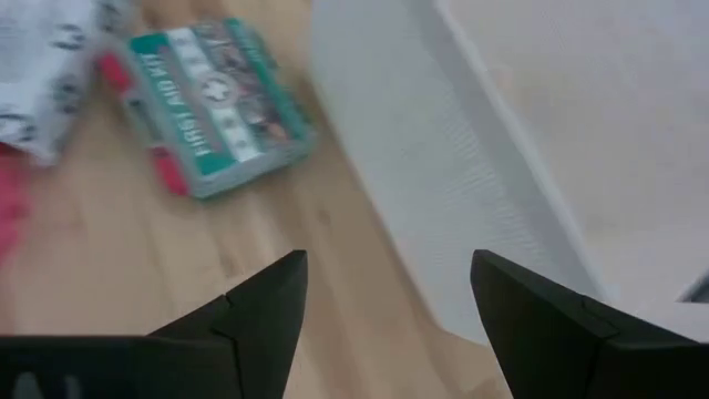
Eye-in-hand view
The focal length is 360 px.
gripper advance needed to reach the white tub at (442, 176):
143 millimeters
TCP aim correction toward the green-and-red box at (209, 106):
131 millimeters to the left; 26 millimeters up
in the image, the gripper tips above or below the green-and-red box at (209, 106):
below
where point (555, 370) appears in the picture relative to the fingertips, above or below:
below
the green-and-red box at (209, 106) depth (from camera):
294 millimeters
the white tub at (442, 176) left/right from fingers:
49 millimeters to the right
